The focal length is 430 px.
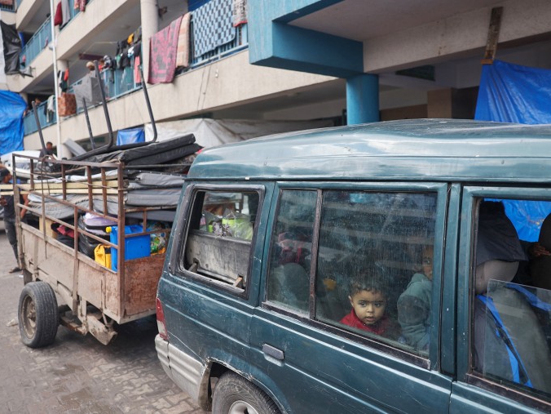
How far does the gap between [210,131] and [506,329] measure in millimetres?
7986

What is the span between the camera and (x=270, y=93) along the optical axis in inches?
288

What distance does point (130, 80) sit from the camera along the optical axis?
1221cm

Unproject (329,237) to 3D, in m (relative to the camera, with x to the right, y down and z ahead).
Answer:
(0.24, 0.14, 1.95)

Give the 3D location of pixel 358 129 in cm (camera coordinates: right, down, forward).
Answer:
(40, -38, 211)

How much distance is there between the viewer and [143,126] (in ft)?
37.7

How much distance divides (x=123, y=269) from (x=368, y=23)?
380cm

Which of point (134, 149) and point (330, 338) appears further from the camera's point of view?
point (134, 149)

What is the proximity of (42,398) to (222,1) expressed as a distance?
688 cm

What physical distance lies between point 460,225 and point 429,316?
1.15ft

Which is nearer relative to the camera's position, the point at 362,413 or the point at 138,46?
the point at 362,413

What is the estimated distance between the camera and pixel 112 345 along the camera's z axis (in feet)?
16.0

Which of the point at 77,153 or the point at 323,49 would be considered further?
the point at 77,153

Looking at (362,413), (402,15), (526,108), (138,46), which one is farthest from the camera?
(138,46)

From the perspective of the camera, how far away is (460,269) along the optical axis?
150 cm

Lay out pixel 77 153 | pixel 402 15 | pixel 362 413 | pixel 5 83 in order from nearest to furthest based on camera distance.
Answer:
1. pixel 362 413
2. pixel 402 15
3. pixel 77 153
4. pixel 5 83

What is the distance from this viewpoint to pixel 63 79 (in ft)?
56.8

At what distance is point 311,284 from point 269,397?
27.7 inches

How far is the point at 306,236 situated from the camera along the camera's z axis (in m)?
2.07

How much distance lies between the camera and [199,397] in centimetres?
271

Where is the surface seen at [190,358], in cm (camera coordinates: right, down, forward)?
(-54, 96, 275)

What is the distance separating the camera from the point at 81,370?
14.0 ft

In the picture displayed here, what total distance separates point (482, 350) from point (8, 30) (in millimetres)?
27956
